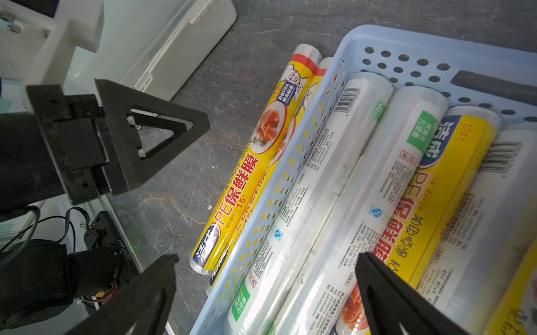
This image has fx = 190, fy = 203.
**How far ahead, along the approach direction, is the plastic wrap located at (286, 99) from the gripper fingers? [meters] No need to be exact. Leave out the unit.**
0.18

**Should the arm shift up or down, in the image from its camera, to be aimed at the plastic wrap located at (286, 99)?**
up

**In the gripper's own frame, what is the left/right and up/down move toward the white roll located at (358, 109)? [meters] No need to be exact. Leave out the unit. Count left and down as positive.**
[-0.10, -0.05]

